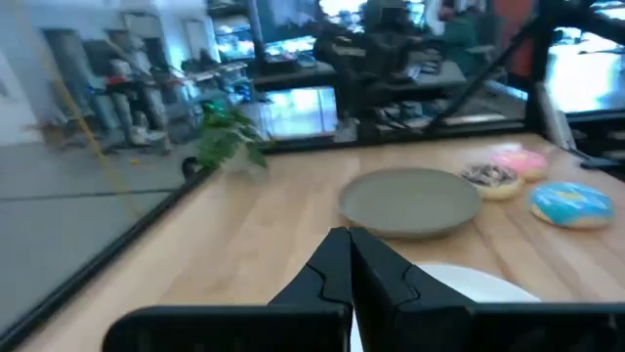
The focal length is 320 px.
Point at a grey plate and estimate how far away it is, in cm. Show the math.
Location: (413, 201)
Endpoints: (339, 203), (480, 203)
Size in pixels = 480 − 339 = 141 px
Actual size ≈ 19.4 cm
Depth = focal length × actual size / size in pixels = 320 × 19.4 / 141 = 44.0 cm
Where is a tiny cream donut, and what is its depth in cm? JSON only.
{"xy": [495, 180], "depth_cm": 47.6}
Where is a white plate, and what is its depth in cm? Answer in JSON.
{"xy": [476, 284], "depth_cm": 30.4}
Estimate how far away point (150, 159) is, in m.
3.022
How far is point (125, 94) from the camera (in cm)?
301.6
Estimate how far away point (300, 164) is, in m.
0.709
